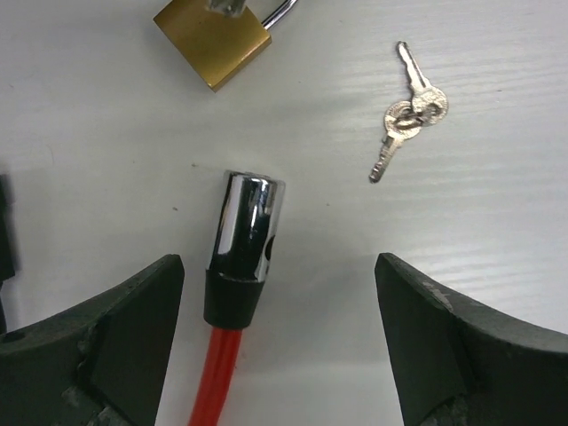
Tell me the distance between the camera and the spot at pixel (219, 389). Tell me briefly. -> Somewhere near 16.1 centimetres.
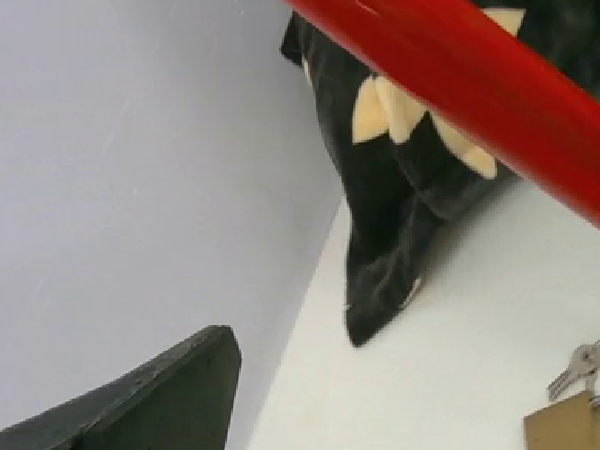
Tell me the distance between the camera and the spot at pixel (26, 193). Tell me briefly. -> Somewhere near 64.7 centimetres.
